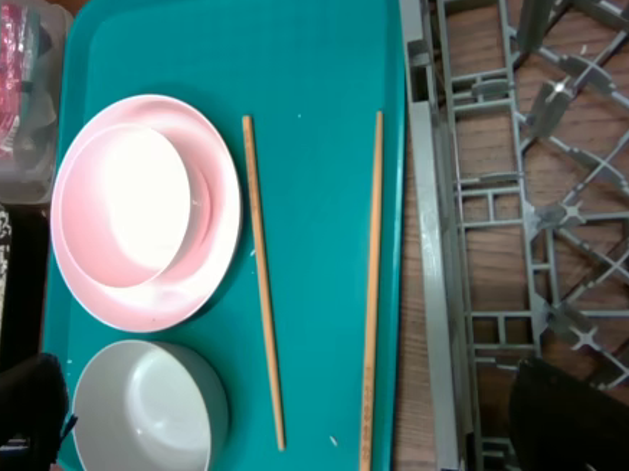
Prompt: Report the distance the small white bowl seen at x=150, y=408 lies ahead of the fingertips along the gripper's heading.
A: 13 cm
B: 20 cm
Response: B: 20 cm

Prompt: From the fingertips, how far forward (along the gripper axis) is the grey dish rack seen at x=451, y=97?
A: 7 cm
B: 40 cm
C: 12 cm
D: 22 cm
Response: D: 22 cm

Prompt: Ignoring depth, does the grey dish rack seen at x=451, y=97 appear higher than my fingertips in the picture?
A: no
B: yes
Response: B: yes

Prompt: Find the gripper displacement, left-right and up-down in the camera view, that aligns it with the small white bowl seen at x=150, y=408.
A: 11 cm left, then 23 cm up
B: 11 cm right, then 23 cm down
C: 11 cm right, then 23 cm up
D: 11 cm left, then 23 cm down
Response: D: 11 cm left, then 23 cm down

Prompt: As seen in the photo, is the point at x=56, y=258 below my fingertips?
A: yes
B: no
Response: B: no

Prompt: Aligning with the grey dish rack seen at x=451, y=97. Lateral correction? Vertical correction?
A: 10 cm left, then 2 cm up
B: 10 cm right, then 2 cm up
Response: B: 10 cm right, then 2 cm up

